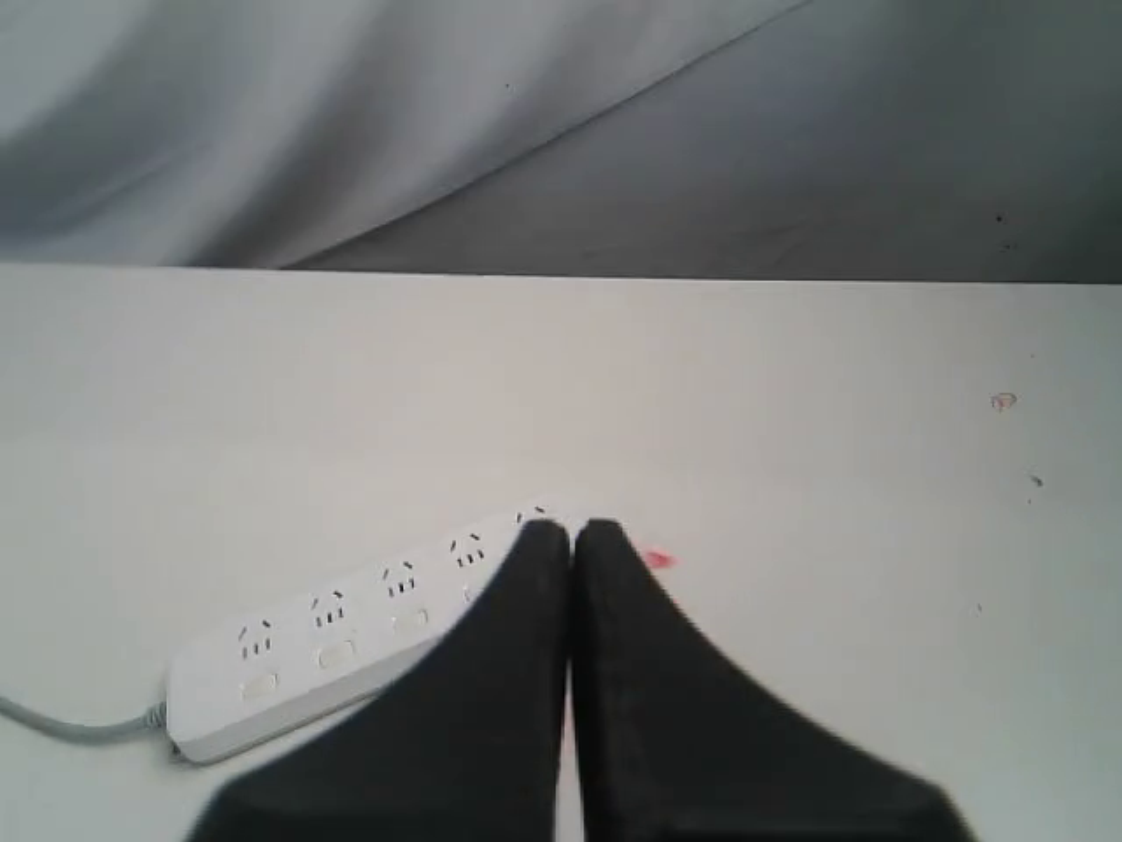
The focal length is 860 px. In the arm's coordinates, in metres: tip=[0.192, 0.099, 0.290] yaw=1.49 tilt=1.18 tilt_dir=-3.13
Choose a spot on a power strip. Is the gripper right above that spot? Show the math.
Power strip: pixel (283, 665)
Where the gripper would land: below the picture
Gap right in the picture ≈ -0.211 m
Gap up in the picture ≈ 0.175 m
Picture right, in the arm's axes = (cos(yaw), sin(yaw)) = (cos(1.49), sin(1.49)) = (0.081, 0.997)
Picture up, in the arm's axes = (-sin(yaw), cos(yaw)) = (-0.997, 0.081)
Move = gap right * picture right + gap up * picture up = -0.211 * (0.081, 0.997) + 0.175 * (-0.997, 0.081) = (-0.192, -0.196) m
New position = tip + move = (0.192, 0.099) + (-0.192, -0.196) = (0.000, -0.097) m
Length of the move = sqrt((-0.192)^2 + (-0.196)^2) = 0.274 m
Lined up (within 0.02 m)? 0.274 >= 0.02, so no
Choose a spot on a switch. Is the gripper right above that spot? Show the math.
Switch: pixel (340, 653)
Where the gripper would land: below the picture
Gap right in the picture ≈ -0.178 m
Gap up in the picture ≈ 0.179 m
Picture right, in the arm's axes = (cos(yaw), sin(yaw)) = (cos(1.49), sin(1.49)) = (0.081, 0.997)
Picture up, in the arm's axes = (-sin(yaw), cos(yaw)) = (-0.997, 0.081)
Move = gap right * picture right + gap up * picture up = -0.178 * (0.081, 0.997) + 0.179 * (-0.997, 0.081) = (-0.193, -0.163) m
New position = tip + move = (0.192, 0.099) + (-0.193, -0.163) = (-0.001, -0.064) m
Length of the move = sqrt((-0.193)^2 + (-0.163)^2) = 0.253 m
Lined up (within 0.02 m)? 0.253 >= 0.02, so no
